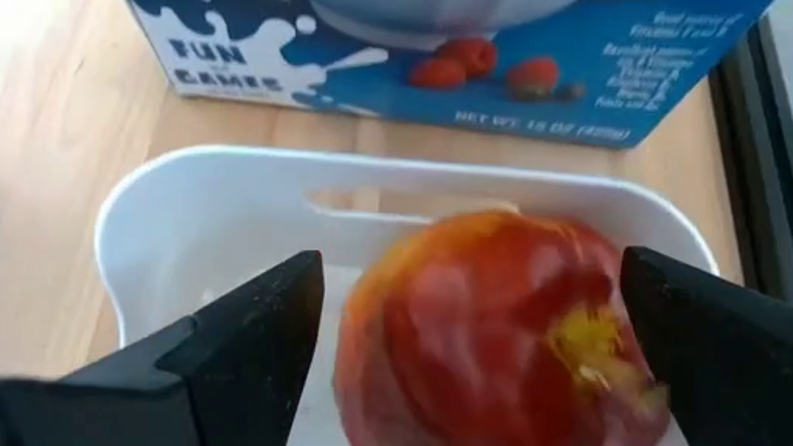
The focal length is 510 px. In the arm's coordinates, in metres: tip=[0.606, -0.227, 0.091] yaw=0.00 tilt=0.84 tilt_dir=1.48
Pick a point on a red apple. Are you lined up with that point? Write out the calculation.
Red apple: pixel (499, 320)
Where the gripper would land if lowered vertically: (468, 277)
Offset right in the picture ≈ 0.003 m
Offset up in the picture ≈ -0.013 m
Picture right, in the arm's axes = (cos(yaw), sin(yaw)) = (cos(0.00), sin(0.00)) = (1.000, 0.000)
Picture up, in the arm's axes = (-sin(yaw), cos(yaw)) = (0.000, 1.000)
Move = offset right · picture right + offset up · picture up = 0.003 · (1.000, 0.000) + (-0.013) · (0.000, 1.000) = (0.003, -0.013) m
Goal = tip + move = (0.606, -0.227) + (0.003, -0.013) = (0.609, -0.240) m
Distance to move = √(0.003² + (-0.013)²) = 0.013 m
Lined up (within 0.02 m)? 0.013 < 0.02, so yes
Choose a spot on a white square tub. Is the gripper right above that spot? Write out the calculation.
White square tub: pixel (235, 170)
Where the gripper would land if lowered vertically: (468, 277)
Offset right in the picture ≈ -0.053 m
Offset up in the picture ≈ 0.023 m
Picture right, in the arm's axes = (cos(yaw), sin(yaw)) = (cos(0.00), sin(0.00)) = (1.000, 0.000)
Picture up, in the arm's axes = (-sin(yaw), cos(yaw)) = (0.000, 1.000)
Move = offset right · picture right + offset up · picture up = -0.053 · (1.000, 0.000) + 0.023 · (0.000, 1.000) = (-0.053, 0.023) m
Goal = tip + move = (0.606, -0.227) + (-0.053, 0.023) = (0.553, -0.204) m
Distance to move = √((-0.053)² + 0.023²) = 0.058 m
Lined up (within 0.02 m)? 0.058 ≥ 0.02, so no
